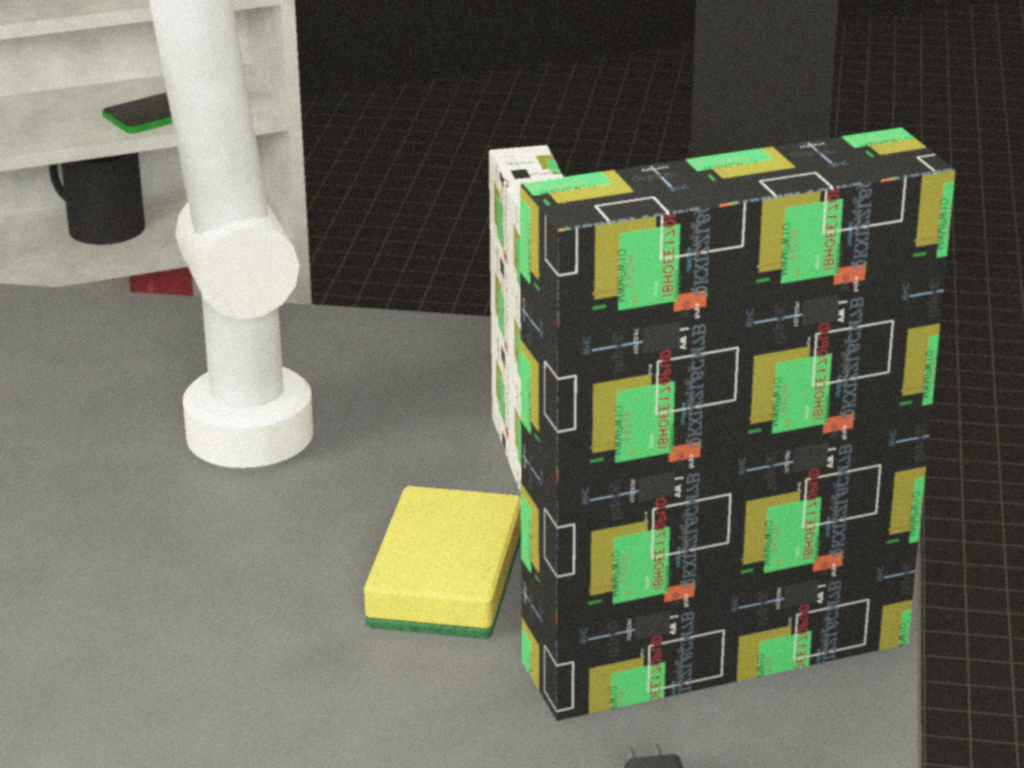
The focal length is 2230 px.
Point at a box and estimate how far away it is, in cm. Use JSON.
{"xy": [725, 413], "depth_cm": 105.6}
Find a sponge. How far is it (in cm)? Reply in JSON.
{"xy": [444, 563], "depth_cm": 118.9}
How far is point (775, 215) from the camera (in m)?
1.01
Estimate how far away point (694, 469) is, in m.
1.06
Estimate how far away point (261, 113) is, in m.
2.46
